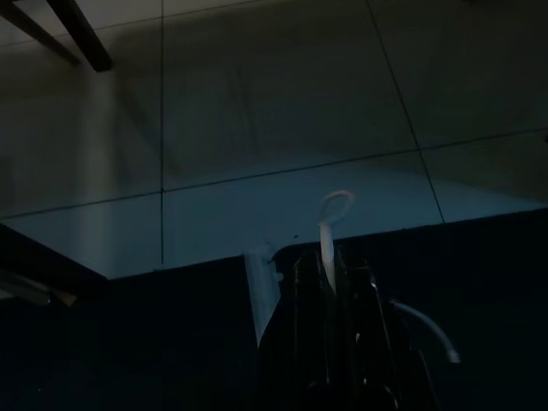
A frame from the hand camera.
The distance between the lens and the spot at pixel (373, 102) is 940 millimetres.
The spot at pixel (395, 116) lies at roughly 918 millimetres from the camera.
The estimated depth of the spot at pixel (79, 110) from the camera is 1016 millimetres.
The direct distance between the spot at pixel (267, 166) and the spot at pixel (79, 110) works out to 518 millimetres.
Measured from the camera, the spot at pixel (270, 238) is 817 millimetres away.
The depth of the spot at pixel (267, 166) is 896 millimetres.
